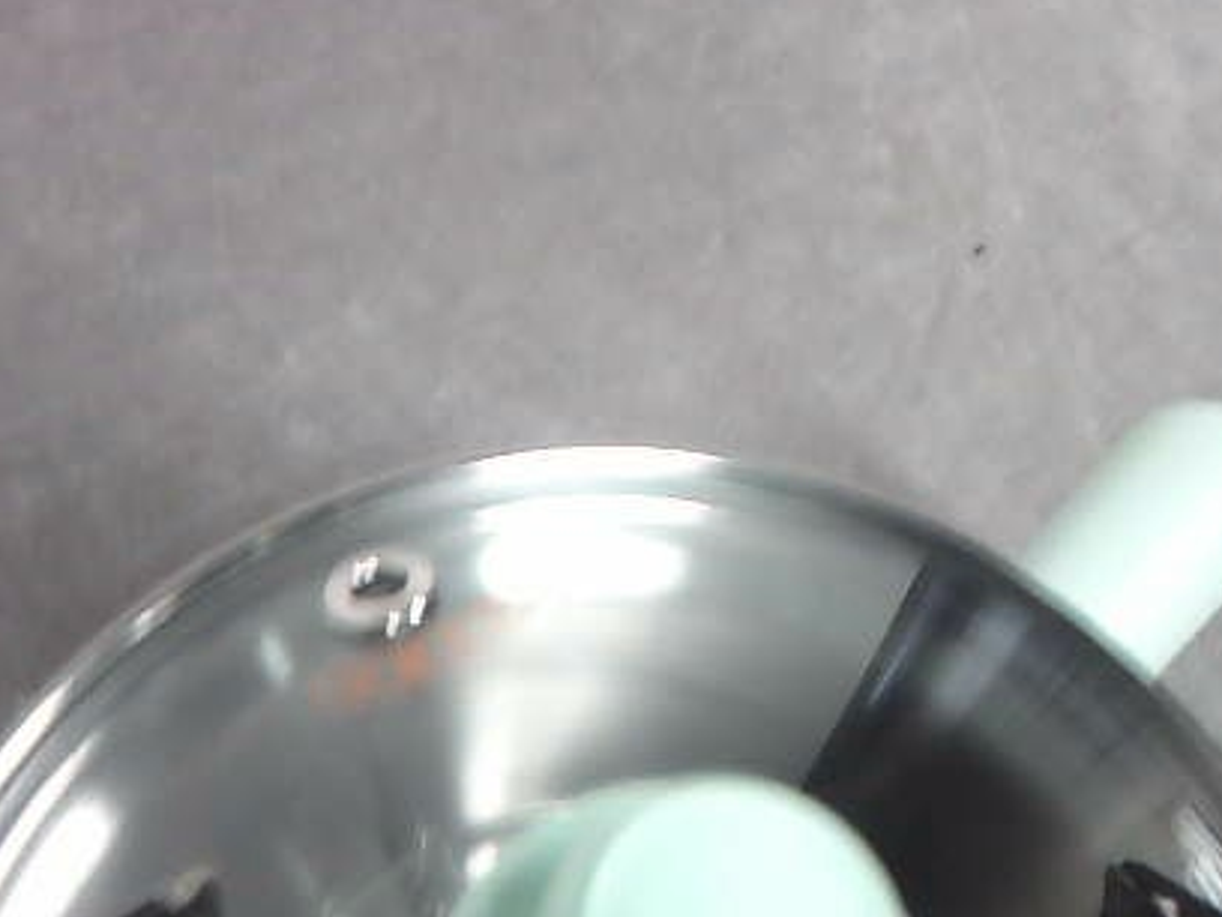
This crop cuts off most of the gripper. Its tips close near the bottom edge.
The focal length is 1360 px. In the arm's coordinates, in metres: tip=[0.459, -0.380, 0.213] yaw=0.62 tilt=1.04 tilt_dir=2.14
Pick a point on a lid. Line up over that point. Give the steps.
Lid: pixel (327, 717)
Going straight down, the gripper lands at: (677, 912)
Gap right in the picture: about -0.040 m
Gap up in the picture: about 0.037 m
Picture right, in the arm's axes = (cos(yaw), sin(yaw)) = (cos(0.62), sin(0.62)) = (0.814, 0.581)
Picture up, in the arm's axes = (-sin(yaw), cos(yaw)) = (-0.581, 0.814)
Move = gap right * picture right + gap up * picture up = -0.040 * (0.814, 0.581) + 0.037 * (-0.581, 0.814) = (-0.054, 0.007) m
New position = tip + move = (0.459, -0.380) + (-0.054, 0.007) = (0.405, -0.373) m
Length of the move = sqrt((-0.054)^2 + 0.007^2) = 0.054 m
Lined up before the move (within 0.02 m)? 0.054 >= 0.02, so no
